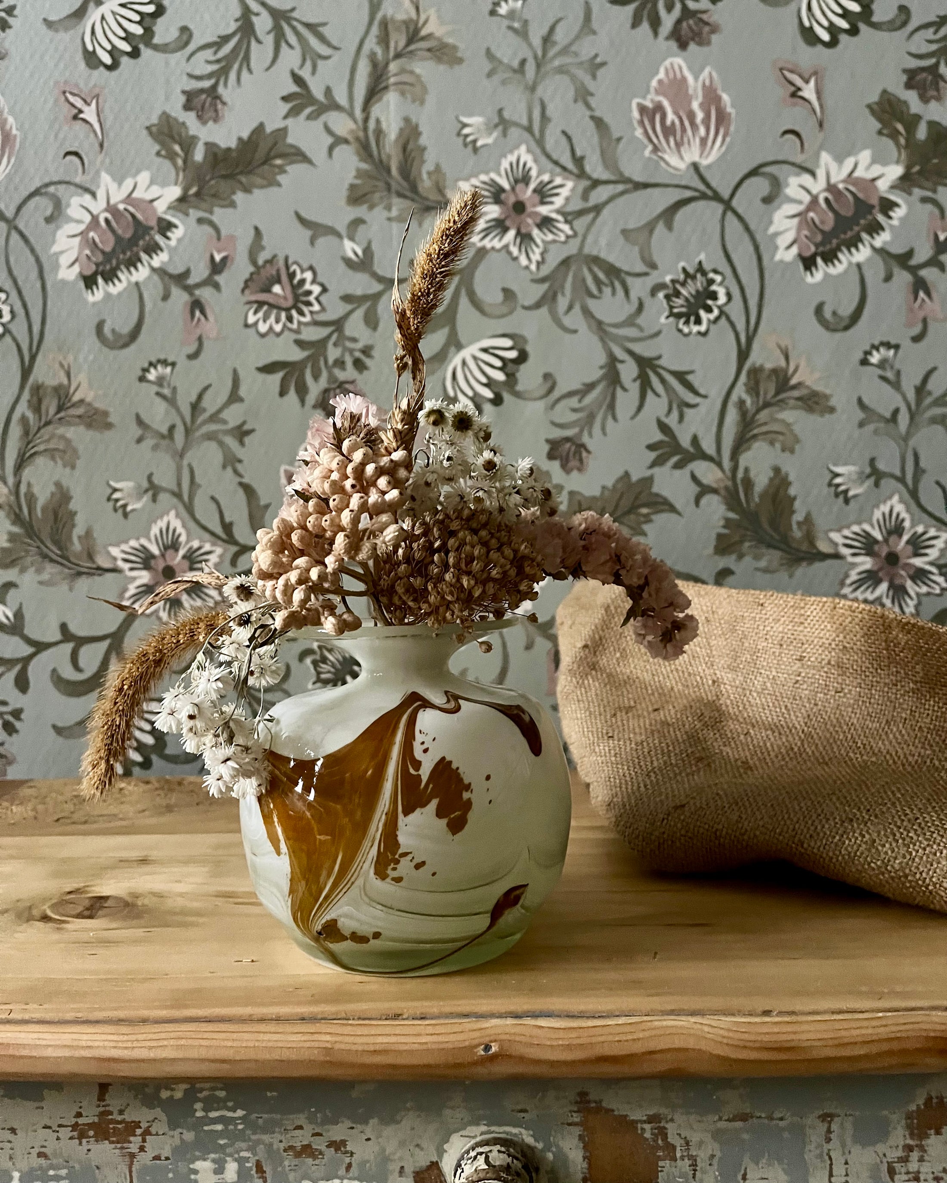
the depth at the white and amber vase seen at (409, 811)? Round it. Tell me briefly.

Roughly 60 cm from the viewpoint.

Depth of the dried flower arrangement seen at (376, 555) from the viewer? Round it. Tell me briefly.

It's roughly 60 cm from the lens.

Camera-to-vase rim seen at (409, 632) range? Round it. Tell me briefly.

It's roughly 62 cm from the lens.

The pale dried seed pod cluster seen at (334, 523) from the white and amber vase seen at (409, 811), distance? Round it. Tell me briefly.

It's about 12 cm.

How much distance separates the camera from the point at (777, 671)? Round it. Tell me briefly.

It's 79 cm away.

